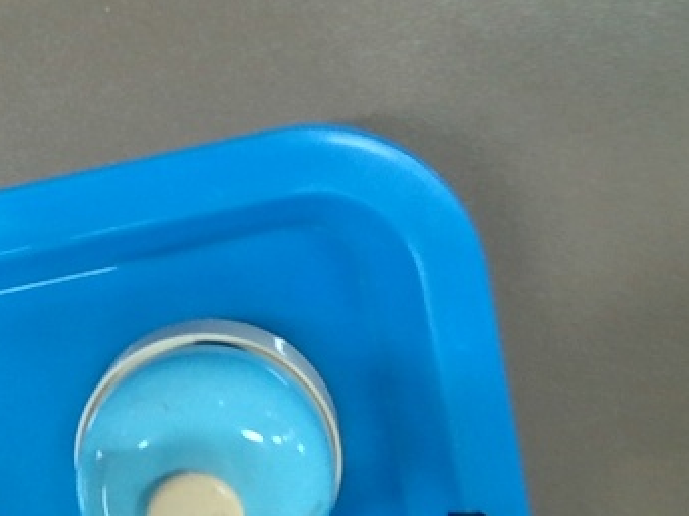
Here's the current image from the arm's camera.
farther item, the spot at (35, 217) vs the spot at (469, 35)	spot at (469, 35)
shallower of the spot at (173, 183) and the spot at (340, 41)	spot at (173, 183)
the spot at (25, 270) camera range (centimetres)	17.8
